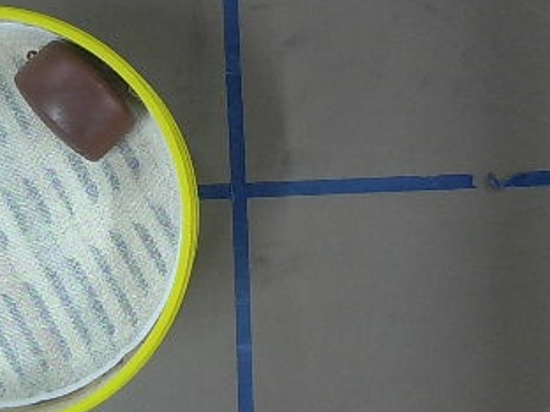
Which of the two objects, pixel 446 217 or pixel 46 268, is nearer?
pixel 46 268

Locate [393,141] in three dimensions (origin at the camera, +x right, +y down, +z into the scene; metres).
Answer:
(0.077, -0.043, 0.545)

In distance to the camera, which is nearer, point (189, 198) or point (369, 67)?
point (189, 198)

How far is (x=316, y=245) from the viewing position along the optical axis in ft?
1.784

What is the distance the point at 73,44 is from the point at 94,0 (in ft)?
0.368

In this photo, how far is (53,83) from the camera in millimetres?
407

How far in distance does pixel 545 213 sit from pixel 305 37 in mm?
196

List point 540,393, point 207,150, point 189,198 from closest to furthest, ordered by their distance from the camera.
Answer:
1. point 189,198
2. point 207,150
3. point 540,393

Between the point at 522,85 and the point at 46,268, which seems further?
the point at 522,85

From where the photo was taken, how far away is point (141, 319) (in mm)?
450

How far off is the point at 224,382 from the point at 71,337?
0.434 feet

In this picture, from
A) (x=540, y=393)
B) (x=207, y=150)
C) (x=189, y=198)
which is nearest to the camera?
(x=189, y=198)

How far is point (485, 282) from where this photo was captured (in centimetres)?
55.7

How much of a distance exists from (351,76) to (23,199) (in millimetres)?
228

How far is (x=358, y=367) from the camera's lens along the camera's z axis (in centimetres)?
55.2

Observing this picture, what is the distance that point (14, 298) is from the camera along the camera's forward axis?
0.443 metres

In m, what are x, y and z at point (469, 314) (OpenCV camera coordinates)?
(0.127, 0.071, 0.558)

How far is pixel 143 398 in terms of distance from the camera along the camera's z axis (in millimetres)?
538

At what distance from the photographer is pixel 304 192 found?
54.0 centimetres

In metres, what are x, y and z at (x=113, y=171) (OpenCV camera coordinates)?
(-0.089, -0.019, 0.443)

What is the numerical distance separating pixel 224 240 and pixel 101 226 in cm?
11.1

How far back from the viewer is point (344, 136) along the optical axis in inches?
21.30

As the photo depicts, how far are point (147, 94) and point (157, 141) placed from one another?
0.035 meters
